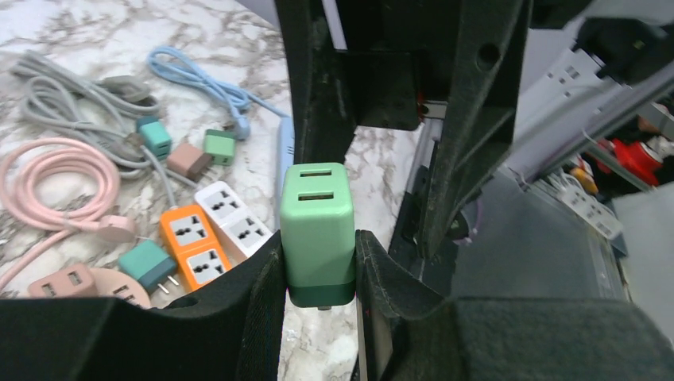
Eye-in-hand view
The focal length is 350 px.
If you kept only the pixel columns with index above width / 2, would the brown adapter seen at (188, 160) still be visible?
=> no
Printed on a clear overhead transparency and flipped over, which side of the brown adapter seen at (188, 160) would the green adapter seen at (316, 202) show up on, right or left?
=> left
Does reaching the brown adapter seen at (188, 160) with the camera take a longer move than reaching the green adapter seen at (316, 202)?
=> yes
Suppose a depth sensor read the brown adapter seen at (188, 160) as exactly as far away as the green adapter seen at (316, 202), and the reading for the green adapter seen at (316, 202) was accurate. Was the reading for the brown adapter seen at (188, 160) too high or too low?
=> too low
